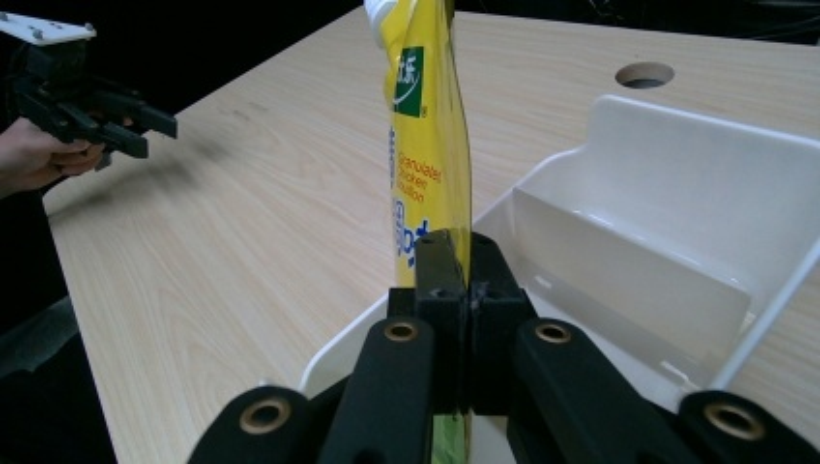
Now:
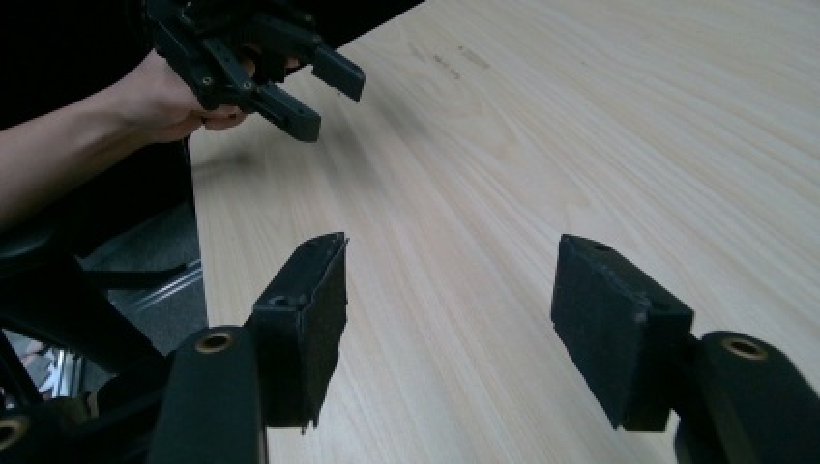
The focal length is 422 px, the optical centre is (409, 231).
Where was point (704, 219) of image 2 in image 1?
[369, 152]
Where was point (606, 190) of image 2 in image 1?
[325, 153]
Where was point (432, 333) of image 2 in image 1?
[227, 244]
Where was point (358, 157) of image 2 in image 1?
[182, 176]
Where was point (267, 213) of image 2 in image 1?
[116, 223]
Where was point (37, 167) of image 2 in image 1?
out of view
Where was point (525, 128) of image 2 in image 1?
[286, 136]
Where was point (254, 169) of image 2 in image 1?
[103, 201]
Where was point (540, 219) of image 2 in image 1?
[290, 175]
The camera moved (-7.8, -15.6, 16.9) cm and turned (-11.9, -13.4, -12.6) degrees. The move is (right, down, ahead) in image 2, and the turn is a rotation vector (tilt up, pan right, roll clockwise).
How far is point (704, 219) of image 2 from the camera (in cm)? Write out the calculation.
Match in image 1: (369, 152)
Lens distortion: small
Corrected for the turn = (369, 152) rotated by (11.9, 13.4, 12.6) degrees = (498, 59)
Parallax in x = 498 − 704 = -206 px
Pixels from centre = 498 − 409 = 89 px
Depth = (focal length × move right − pixels from centre × move ahead) ÷ parallax = (422 × (-7.8) − 89 × 16.9) ÷ (-206) = (-3291.6 − 1504.1) ÷ (-206) = -4795.7 ÷ (-206) = 23.3 cm
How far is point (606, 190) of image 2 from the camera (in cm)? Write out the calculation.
Match in image 1: (325, 153)
Lens distortion: small
Corrected for the turn = (325, 153) rotated by (11.9, 13.4, 12.6) degrees = (452, 53)
Parallax in x = 452 − 606 = -154 px
Pixels from centre = 452 − 409 = 43 px
Depth = (focal length × move right − pixels from centre × move ahead) ÷ parallax = (422 × (-7.8) − 43 × 16.9) ÷ (-154) = (-3291.6 − 726.7) ÷ (-154) = -4018.3 ÷ (-154) = 26.1 cm
